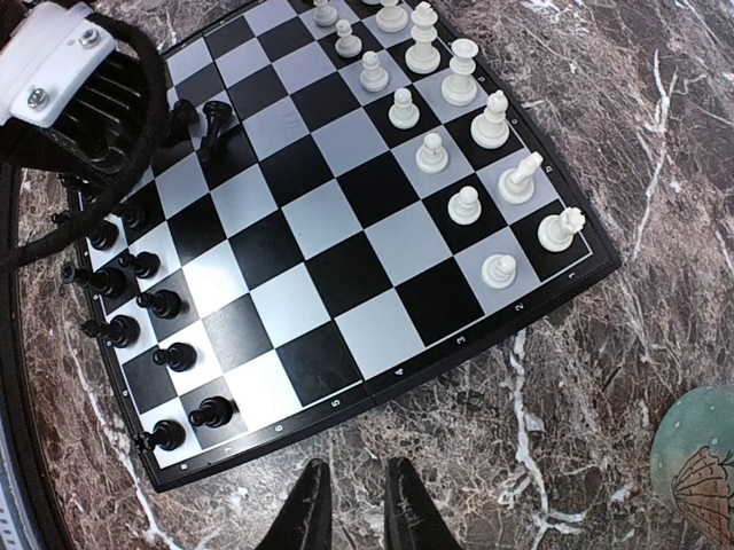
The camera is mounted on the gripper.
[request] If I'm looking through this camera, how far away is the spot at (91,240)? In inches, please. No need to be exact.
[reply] 8
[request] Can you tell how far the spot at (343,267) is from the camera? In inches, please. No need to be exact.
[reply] 7
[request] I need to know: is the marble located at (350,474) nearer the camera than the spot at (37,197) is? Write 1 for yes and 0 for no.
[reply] 1
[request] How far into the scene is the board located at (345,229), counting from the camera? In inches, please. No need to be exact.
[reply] 8
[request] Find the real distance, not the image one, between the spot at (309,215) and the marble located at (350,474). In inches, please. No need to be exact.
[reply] 5
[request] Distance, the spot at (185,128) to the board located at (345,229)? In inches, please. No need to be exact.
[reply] 5
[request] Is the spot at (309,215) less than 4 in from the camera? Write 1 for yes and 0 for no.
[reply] 0
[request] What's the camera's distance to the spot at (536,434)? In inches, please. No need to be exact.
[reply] 7
